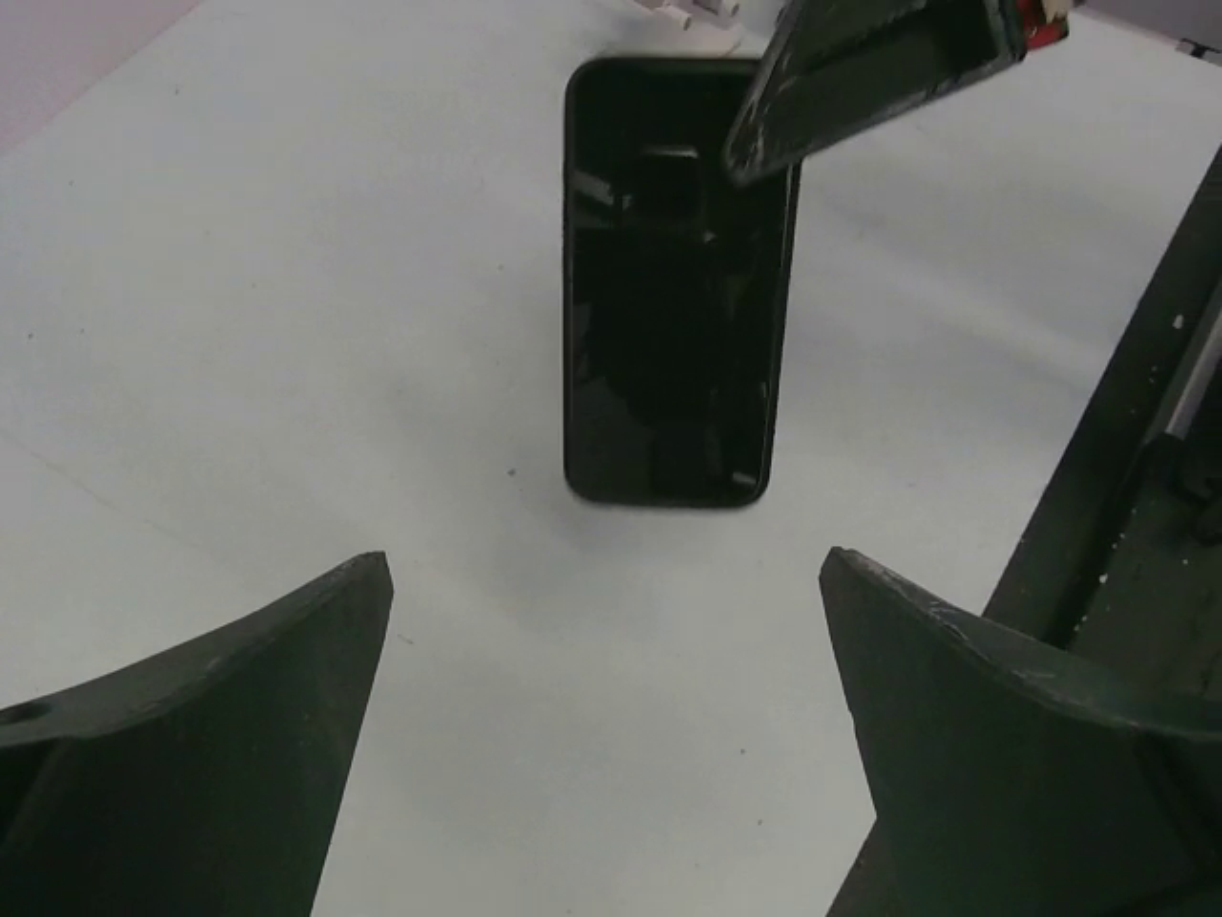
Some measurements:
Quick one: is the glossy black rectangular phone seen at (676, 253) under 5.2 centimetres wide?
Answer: nope
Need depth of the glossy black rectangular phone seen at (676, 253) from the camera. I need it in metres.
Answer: 0.251
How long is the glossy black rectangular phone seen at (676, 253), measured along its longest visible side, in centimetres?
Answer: 14.9
